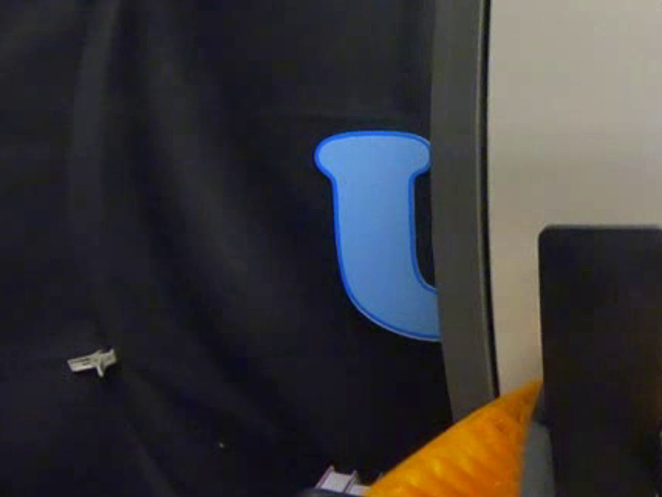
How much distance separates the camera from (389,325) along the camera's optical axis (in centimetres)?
67.2

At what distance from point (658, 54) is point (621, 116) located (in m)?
0.025

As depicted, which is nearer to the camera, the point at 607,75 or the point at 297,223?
the point at 607,75

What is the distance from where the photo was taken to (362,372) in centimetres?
72.4

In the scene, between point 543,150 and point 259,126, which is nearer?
point 543,150

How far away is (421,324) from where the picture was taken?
64.1 cm

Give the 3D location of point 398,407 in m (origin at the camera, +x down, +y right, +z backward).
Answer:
(0.263, 0.075, -0.715)

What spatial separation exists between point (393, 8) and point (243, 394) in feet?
2.326

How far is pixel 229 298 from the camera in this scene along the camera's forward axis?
787mm

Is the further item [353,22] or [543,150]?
[353,22]

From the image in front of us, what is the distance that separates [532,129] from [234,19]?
2.242ft

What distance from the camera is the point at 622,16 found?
0.115 meters

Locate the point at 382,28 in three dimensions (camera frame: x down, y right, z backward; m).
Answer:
(-0.319, 0.046, -0.608)

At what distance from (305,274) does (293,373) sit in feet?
0.614

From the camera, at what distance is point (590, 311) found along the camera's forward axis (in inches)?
4.05

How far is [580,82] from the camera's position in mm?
126

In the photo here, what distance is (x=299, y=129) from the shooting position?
68.1 cm
